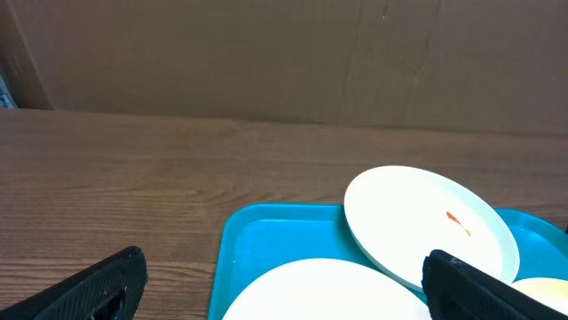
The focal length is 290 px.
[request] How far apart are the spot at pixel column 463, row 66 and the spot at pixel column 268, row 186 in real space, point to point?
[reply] about 0.472 meters
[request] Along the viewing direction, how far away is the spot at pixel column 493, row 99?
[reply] about 0.615 meters
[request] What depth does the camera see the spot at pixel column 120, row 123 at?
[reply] about 0.551 meters
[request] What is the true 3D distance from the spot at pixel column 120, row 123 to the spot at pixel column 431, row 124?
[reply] about 0.653 meters
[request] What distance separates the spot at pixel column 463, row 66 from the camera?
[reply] about 0.574 meters
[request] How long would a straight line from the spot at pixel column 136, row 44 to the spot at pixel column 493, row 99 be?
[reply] about 0.742 meters
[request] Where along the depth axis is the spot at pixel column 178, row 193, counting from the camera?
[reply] about 0.384 meters
